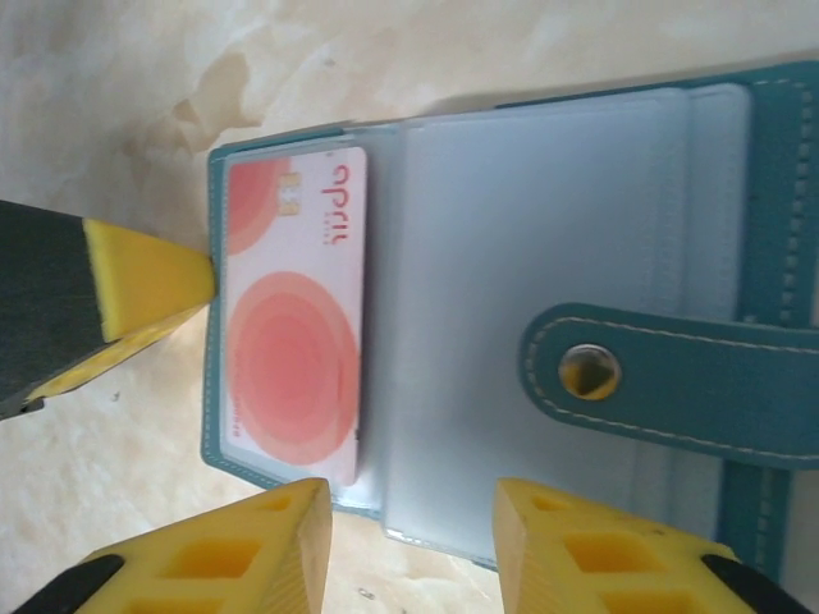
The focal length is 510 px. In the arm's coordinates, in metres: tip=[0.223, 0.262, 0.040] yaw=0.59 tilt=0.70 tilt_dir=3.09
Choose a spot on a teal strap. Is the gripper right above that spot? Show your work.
Teal strap: at (723, 389)
Where the gripper would land: (467, 467)
Error right in the image ≈ 0.048 m
Error up in the image ≈ 0.023 m
Image right, in the arm's axes = (cos(yaw), sin(yaw)) = (cos(0.59), sin(0.59)) = (0.831, 0.556)
Image up, in the arm's axes = (-sin(yaw), cos(yaw)) = (-0.556, 0.831)
Move = error right × image right + error up × image up = 0.048 × (0.831, 0.556) + 0.023 × (-0.556, 0.831) = (0.027, 0.046) m
Target = tip + move = (0.223, 0.262) + (0.027, 0.046) = (0.250, 0.308) m
Distance to move = √(0.027² + 0.046²) = 0.053 m
Lined up (within 0.02 m)? 0.053 ≥ 0.02, so no
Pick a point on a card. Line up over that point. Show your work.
Card: at (297, 207)
Where the gripper would land: (467, 467)
Error right in the image ≈ -0.050 m
Error up in the image ≈ 0.061 m
Image right, in the arm's axes = (cos(yaw), sin(yaw)) = (cos(0.59), sin(0.59)) = (0.831, 0.556)
Image up, in the arm's axes = (-sin(yaw), cos(yaw)) = (-0.556, 0.831)
Move = error right × image right + error up × image up = -0.050 × (0.831, 0.556) + 0.061 × (-0.556, 0.831) = (-0.075, 0.023) m
Target = tip + move = (0.223, 0.262) + (-0.075, 0.023) = (0.148, 0.285) m
Distance to move = √((-0.075)² + 0.023²) = 0.078 m
Lined up to begin with (within 0.02 m)? 0.078 ≥ 0.02, so no
